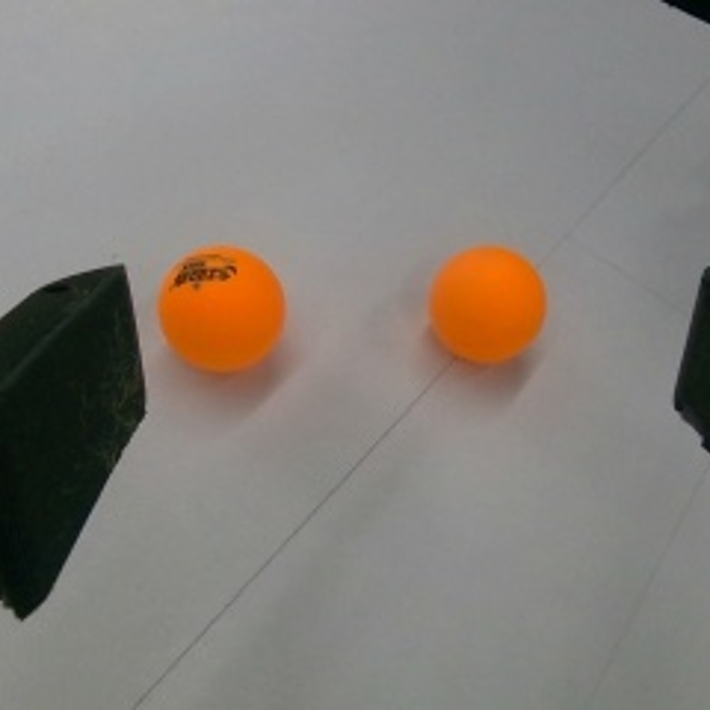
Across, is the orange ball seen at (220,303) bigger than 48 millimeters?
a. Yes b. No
b. No

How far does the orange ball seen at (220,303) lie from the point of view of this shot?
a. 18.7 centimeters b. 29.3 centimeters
a. 18.7 centimeters

